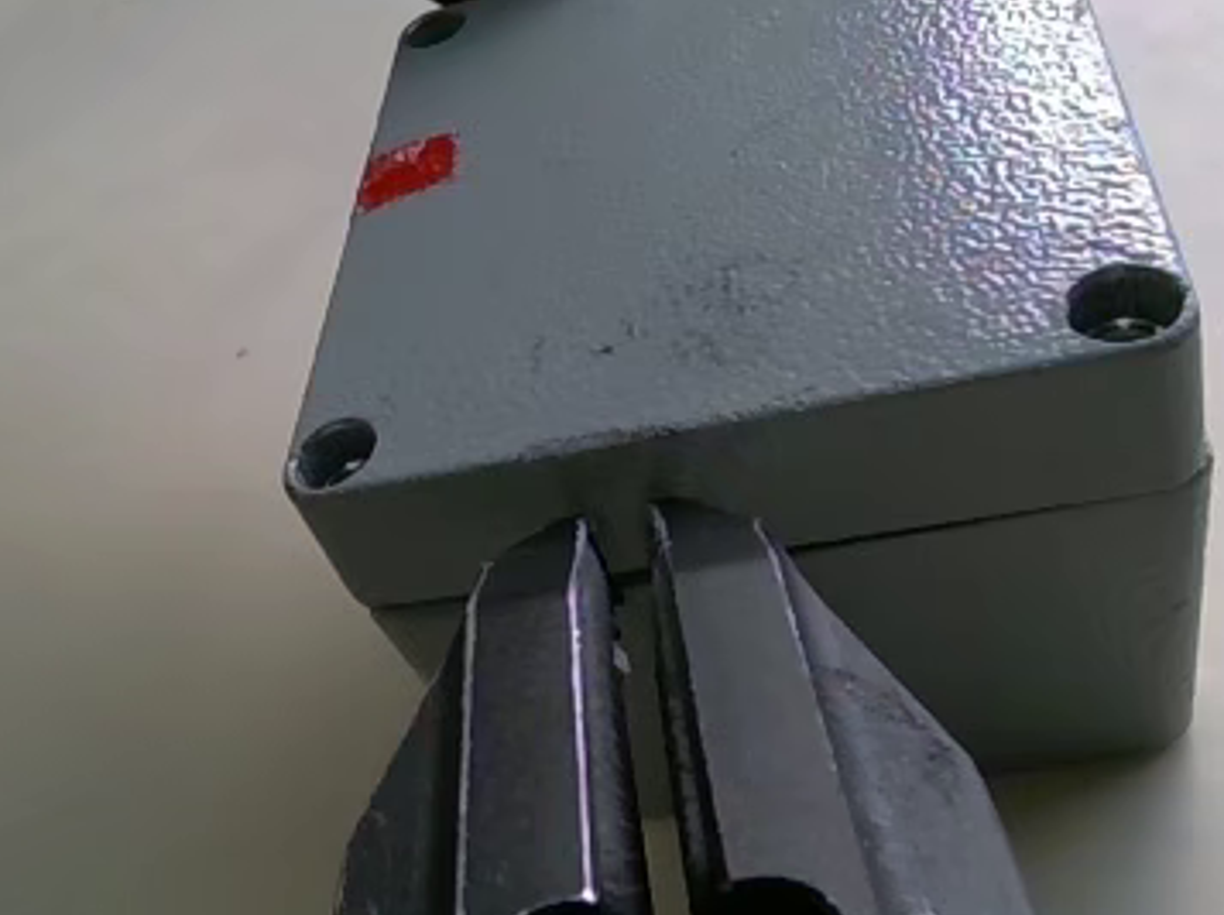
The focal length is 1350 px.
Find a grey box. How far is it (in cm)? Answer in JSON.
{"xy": [766, 221], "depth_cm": 11.1}
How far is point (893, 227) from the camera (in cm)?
10.5
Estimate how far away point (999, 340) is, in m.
0.09
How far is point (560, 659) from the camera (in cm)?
8.7
